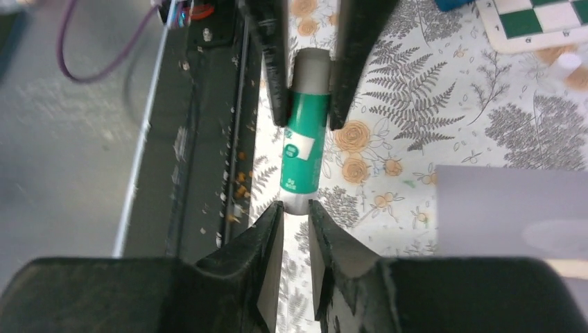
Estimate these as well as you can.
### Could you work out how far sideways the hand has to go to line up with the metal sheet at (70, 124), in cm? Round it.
Best guess: 33 cm left.

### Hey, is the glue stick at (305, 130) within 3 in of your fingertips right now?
yes

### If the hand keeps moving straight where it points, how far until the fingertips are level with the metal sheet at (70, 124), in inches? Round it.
Around 10 in to go.

